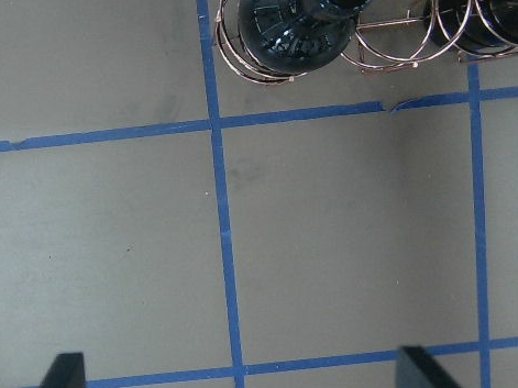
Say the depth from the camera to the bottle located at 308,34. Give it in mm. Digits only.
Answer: 293
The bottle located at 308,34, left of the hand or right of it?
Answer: right
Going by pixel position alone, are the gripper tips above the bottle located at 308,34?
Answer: no
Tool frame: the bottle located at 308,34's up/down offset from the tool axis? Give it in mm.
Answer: up 125
